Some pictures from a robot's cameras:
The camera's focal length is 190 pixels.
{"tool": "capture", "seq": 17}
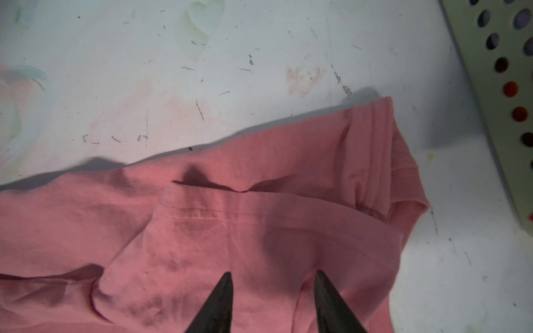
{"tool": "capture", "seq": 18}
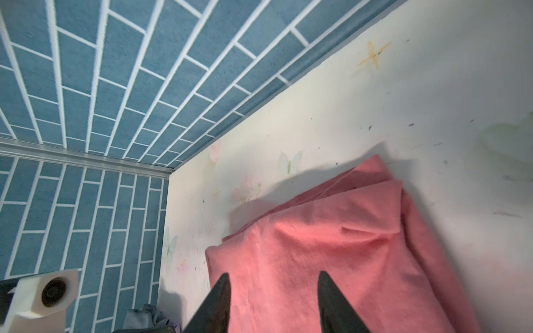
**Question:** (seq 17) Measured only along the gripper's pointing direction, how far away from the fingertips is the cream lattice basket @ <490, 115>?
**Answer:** 7 cm.

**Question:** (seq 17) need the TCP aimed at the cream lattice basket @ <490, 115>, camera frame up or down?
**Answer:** Looks like up.

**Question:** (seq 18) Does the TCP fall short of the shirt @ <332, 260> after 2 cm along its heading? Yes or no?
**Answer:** yes

